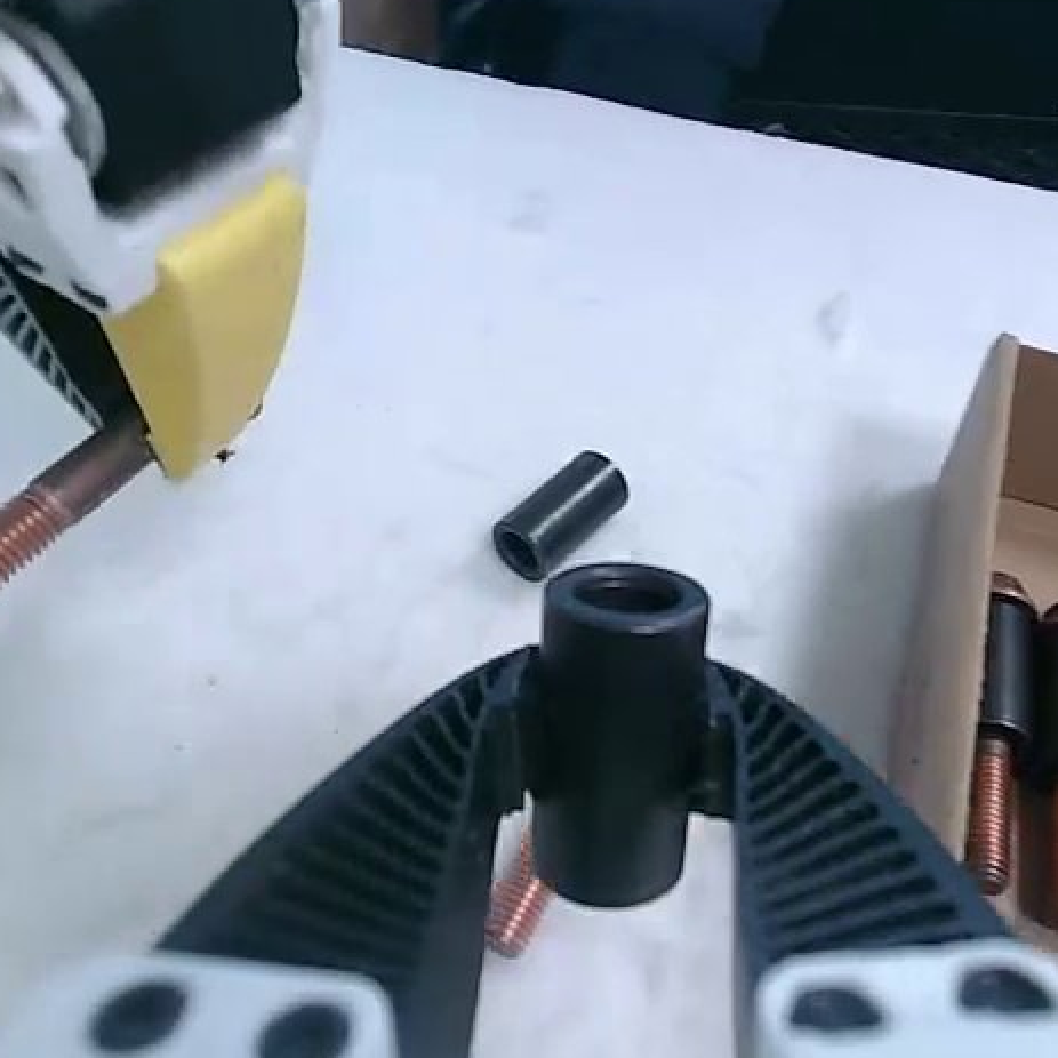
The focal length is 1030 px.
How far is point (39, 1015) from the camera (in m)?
0.070
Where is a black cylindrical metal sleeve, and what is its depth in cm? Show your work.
Pixel: (576, 501)
Edges: (506, 563), (614, 465)
Size in pixels = sqrt((614 - 506)**2 + (563 - 465)**2) = 146 px
Actual size ~ 3.7 cm
Distance = focal length * actual size / size in pixels = 1030 * 3.7 / 146 = 26.1 cm
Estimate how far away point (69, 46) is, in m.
0.099
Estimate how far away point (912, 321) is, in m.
0.341
